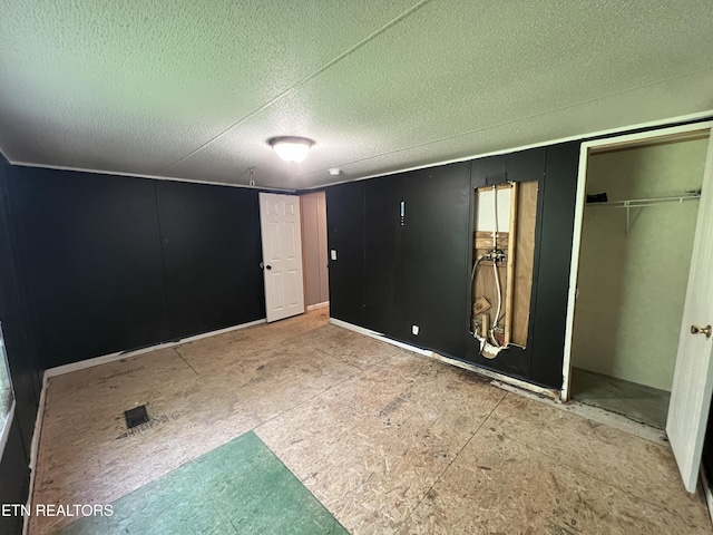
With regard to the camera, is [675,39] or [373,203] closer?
[675,39]

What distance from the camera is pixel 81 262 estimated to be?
10.6 feet

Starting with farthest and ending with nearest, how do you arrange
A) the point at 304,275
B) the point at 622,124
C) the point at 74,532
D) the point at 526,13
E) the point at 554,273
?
1. the point at 304,275
2. the point at 554,273
3. the point at 622,124
4. the point at 74,532
5. the point at 526,13

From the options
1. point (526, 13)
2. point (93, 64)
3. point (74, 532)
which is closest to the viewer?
point (526, 13)

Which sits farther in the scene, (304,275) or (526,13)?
(304,275)

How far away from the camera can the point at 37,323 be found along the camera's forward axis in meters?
2.99

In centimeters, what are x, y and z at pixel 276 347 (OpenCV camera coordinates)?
(-108, 108, 379)

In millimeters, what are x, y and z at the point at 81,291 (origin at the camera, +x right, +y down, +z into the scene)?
(-3186, 278, 3236)

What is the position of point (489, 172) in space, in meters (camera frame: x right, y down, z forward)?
(1.32, -0.95, 2.77)

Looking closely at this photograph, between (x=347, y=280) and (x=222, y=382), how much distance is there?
7.30 ft

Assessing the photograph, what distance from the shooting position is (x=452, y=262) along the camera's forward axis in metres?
3.14

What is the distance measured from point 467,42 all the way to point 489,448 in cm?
239

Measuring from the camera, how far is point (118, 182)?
134 inches

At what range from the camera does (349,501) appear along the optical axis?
5.30ft

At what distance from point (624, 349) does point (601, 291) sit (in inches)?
23.7

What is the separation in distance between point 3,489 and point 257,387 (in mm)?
1660

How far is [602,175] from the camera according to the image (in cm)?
272

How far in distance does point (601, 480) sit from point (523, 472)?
0.44 meters

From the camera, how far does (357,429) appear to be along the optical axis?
2193mm

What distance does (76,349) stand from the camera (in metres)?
3.22

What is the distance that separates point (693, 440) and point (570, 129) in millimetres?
2101

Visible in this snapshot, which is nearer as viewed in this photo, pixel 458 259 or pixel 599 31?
pixel 599 31

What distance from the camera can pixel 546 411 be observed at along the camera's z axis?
2.38m
